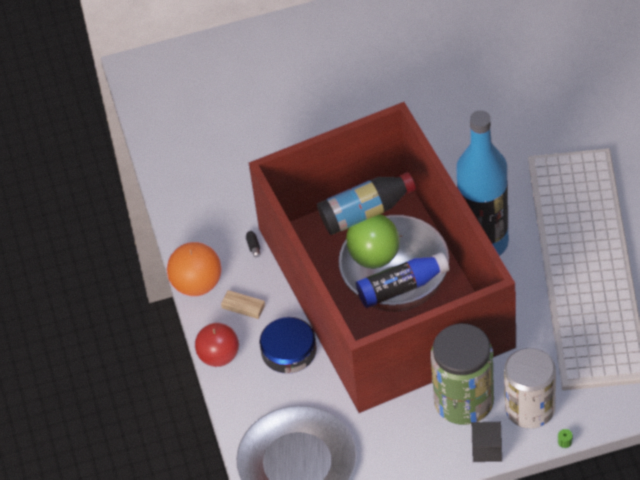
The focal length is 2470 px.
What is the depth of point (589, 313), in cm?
370.2
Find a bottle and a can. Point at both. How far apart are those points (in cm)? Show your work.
Bottle: at (363, 202), depth ≈ 366.9 cm
Can: at (530, 388), depth ≈ 352.1 cm
Difference across the image ≈ 35.7 cm
Depth difference = 366.9 - 352.1 = 14.8 cm
Total distance = √(difference across the image² + depth difference²) = √(35.7² + 14.8²) = 38.6 cm
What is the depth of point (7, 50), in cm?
506.6
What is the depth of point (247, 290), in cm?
379.1
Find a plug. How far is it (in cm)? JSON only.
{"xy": [253, 243], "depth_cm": 382.1}
